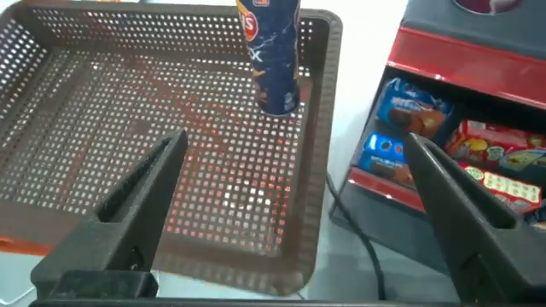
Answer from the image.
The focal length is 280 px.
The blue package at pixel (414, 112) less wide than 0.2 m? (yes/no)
Yes.
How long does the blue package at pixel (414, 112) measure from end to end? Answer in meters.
~0.144 m.
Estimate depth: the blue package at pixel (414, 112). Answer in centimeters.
~61.8 cm.
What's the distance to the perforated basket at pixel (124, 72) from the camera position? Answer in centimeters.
~46.3 cm.
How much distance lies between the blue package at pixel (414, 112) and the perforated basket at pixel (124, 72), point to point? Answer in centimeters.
~58.5 cm.
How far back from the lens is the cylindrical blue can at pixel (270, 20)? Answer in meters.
~0.245 m.
